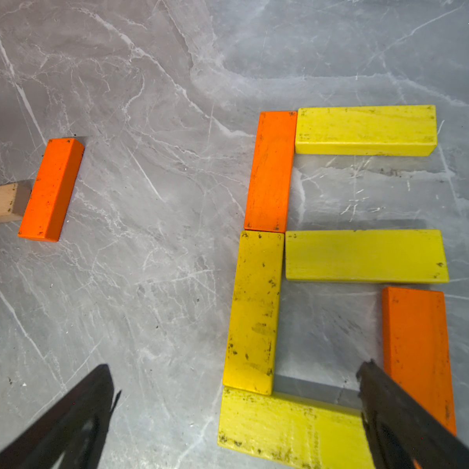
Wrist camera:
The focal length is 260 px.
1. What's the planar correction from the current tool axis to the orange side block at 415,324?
right 9.7 cm, down 2.1 cm
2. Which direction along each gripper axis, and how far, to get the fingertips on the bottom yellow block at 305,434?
right 3.7 cm, down 6.7 cm, forward 1.9 cm
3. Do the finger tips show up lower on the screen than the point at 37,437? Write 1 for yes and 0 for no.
0
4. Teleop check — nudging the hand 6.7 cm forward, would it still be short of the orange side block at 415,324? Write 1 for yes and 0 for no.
0
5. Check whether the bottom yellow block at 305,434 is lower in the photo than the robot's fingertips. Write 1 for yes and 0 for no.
1
